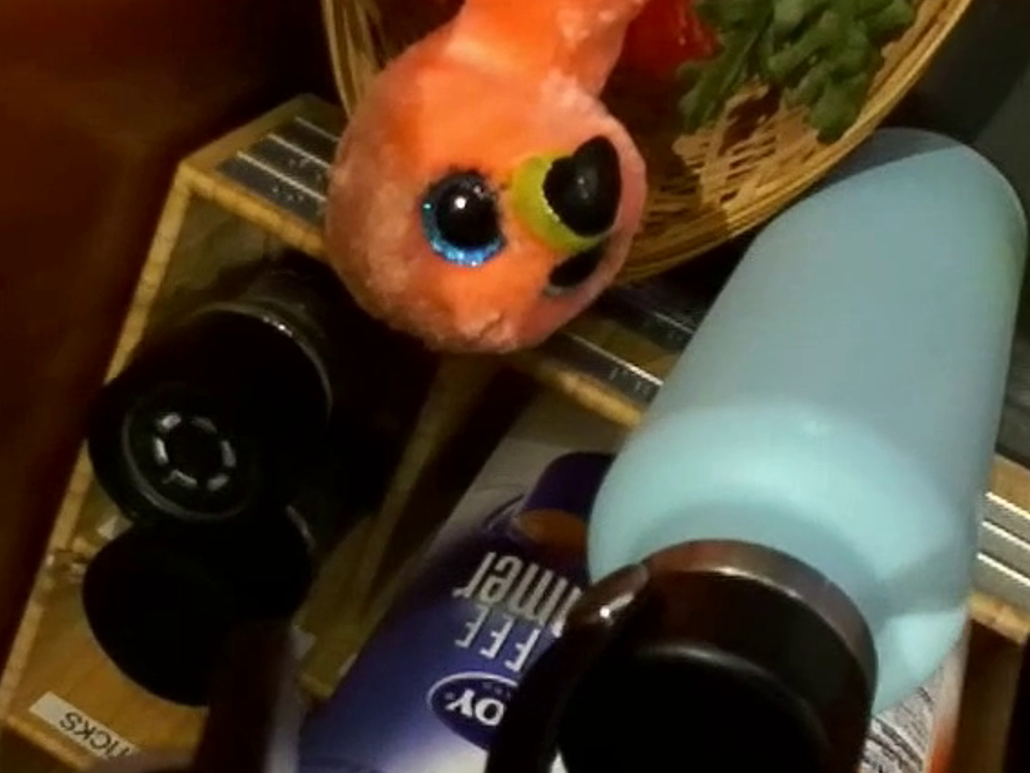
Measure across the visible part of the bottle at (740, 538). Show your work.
Real span ≈ 7.0 cm
Edges: (615, 464), (943, 659)
Span in the image = √((943 - 615)² + (659 - 464)²) = 382 px
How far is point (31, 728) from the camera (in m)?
0.500
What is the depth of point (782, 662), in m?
0.202
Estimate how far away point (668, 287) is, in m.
0.428
